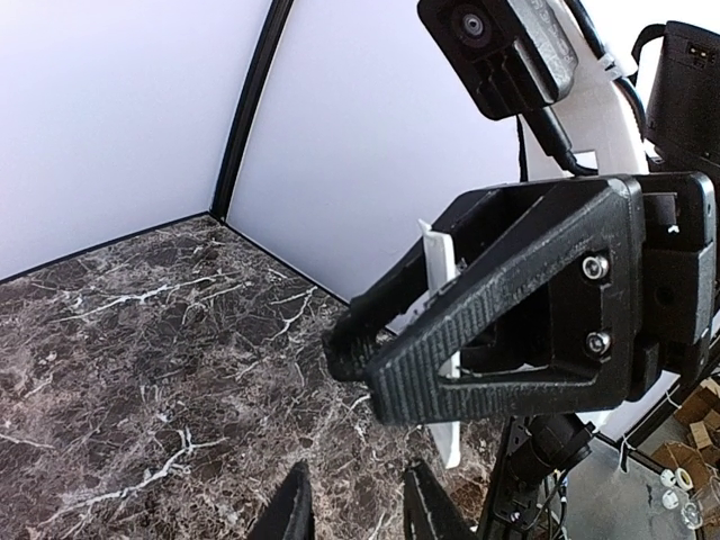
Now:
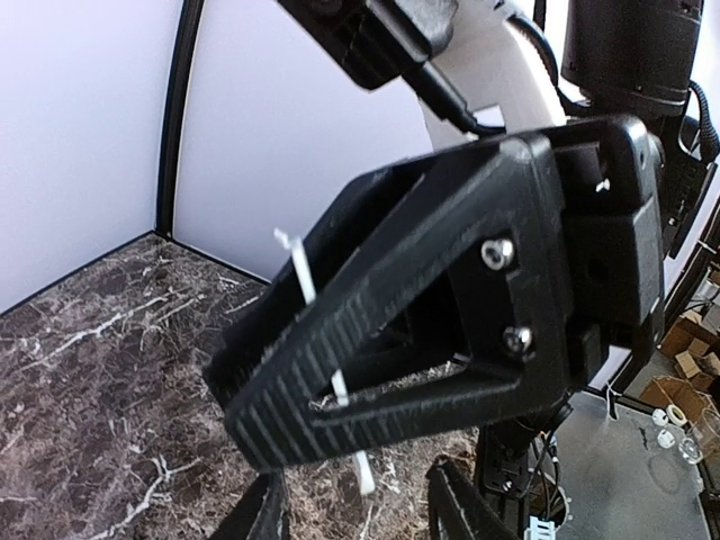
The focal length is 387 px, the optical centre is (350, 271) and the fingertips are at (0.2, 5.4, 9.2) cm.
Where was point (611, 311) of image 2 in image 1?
[671, 330]
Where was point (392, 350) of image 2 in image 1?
[479, 348]
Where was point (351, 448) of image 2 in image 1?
[461, 415]
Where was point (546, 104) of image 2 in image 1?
[635, 155]
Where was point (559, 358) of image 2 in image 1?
[626, 366]
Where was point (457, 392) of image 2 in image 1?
[548, 380]
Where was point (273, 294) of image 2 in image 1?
[399, 275]
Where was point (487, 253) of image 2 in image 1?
[588, 266]
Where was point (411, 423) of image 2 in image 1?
[509, 400]
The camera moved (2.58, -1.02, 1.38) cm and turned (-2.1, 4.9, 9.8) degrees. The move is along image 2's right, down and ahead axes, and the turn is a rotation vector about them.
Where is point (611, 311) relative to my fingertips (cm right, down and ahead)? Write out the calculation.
Same point in image 1: (671, 330)
Lens distortion: significant, but it mostly cancels in the depth
Without the rotation = (671, 330) rotated by (2.1, -4.9, -9.8) degrees = (622, 263)
Disparity in y = 263 - 311 = -48 px
Pixels from centre = 263 - 271 = -8 px
Depth = (focal length * move down - pixels from centre * move ahead) / disparity = (387 * (-1.02) - (-8) * 1.38) / (-48) = (-394.74 - (-11.04)) / (-48) = -383.7 / (-48) = 8.0 cm
Right of the camera: about 6.4 cm
Down from the camera: about 1.0 cm
Offset = (right, down, depth) - fingertips = (6.4, 1.0, 8.0) - (0.2, 5.4, 9.2) = (6.2, -4.4, -1.2) cm
Would closing now pinch that exact spot? no
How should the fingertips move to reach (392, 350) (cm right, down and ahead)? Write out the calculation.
Same point in image 1: (479, 348)
Lens distortion: too large to triangulate
Estimated depth: about 11.6 cm
Right of the camera = (x - centre x) * depth / focal length = (392 - 350) * 11.6 / 387 = 1.3 cm
Down from the camera = (y - centre y) * depth / focal length = (350 - 271) * 11.6 / 387 = 2.4 cm
Offset = (right, down, depth) - fingertips = (1.3, 2.4, 11.6) - (0.2, 5.4, 9.2) = (1.1, -3.0, 2.4) cm
Would closing now pinch that exact spot? no
